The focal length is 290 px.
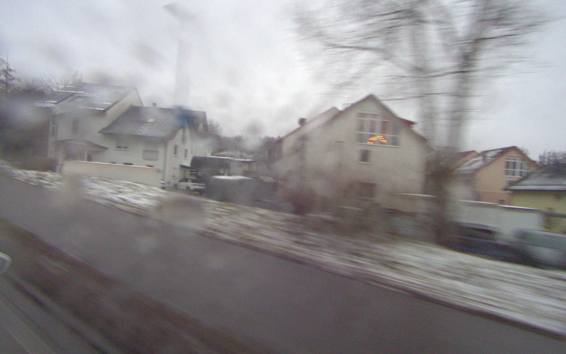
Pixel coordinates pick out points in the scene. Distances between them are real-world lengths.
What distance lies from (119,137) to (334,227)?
33109 mm

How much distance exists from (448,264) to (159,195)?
10.0m

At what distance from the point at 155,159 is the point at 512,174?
54.8 m

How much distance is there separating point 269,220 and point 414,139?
891 inches

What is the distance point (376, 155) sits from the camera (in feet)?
86.5

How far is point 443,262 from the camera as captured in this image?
5809 mm

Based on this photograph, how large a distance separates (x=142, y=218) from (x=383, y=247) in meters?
5.92

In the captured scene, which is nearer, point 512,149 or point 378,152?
point 378,152

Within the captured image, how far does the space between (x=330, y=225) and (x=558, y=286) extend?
420 centimetres

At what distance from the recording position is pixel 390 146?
26.4 m

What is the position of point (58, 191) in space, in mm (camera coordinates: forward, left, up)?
(10214, 7931, -210)

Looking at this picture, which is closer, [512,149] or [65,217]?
[65,217]

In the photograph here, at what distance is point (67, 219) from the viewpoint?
21.0 ft

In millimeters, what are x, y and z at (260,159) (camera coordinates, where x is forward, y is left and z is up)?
(12312, 994, 1047)

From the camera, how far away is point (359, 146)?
26.3 metres

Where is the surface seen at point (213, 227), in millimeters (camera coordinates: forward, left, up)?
(7550, 1843, -1066)

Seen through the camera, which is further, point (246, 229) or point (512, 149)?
point (512, 149)

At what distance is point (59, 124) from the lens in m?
31.5

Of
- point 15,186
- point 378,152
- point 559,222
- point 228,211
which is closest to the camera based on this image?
point 228,211

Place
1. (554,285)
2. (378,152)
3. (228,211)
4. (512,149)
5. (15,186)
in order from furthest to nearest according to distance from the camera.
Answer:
(512,149) > (378,152) > (15,186) > (228,211) > (554,285)

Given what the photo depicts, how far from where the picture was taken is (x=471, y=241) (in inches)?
387

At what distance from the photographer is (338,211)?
22.8 feet

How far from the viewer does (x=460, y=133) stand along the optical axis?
9171mm
